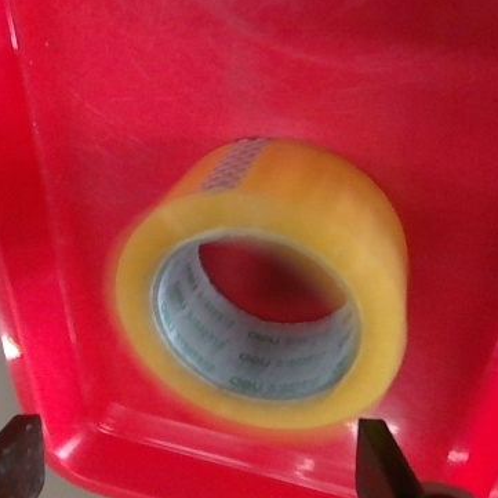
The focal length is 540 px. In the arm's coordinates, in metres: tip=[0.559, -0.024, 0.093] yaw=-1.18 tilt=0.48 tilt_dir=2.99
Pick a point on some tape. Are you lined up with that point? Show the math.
Tape: pixel (306, 188)
Going straight down, the gripper lands at: (267, 268)
Gap right in the picture ≈ 0.020 m
Gap up in the picture ≈ 0.059 m
Picture right, in the arm's axes = (cos(yaw), sin(yaw)) = (cos(-1.18), sin(-1.18)) = (0.381, -0.925)
Picture up, in the arm's axes = (-sin(yaw), cos(yaw)) = (0.925, 0.381)
Move = gap right × picture right + gap up × picture up = 0.020 × (0.381, -0.925) + 0.059 × (0.925, 0.381) = (0.062, 0.004) m
New position = tip + move = (0.559, -0.024) + (0.062, 0.004) = (0.621, -0.020) m
Distance to move = √(0.062² + 0.004²) = 0.062 m
Lined up (within 0.02 m)? 0.062 ≥ 0.02, so no
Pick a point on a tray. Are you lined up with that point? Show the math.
Tray: pixel (72, 111)
Going straight down, the gripper lands at: (267, 268)
Gap right in the picture ≈ -0.087 m
Gap up in the picture ≈ 0.066 m
Picture right, in the arm's axes = (cos(yaw), sin(yaw)) = (cos(-1.18), sin(-1.18)) = (0.381, -0.925)
Picture up, in the arm's axes = (-sin(yaw), cos(yaw)) = (0.925, 0.381)
Move = gap right × picture right + gap up × picture up = -0.087 × (0.381, -0.925) + 0.066 × (0.925, 0.381) = (0.028, 0.106) m
New position = tip + move = (0.559, -0.024) + (0.028, 0.106) = (0.587, 0.082) m
Distance to move = √(0.028² + 0.106²) = 0.110 m
Lined up (within 0.02 m)? 0.110 ≥ 0.02, so no
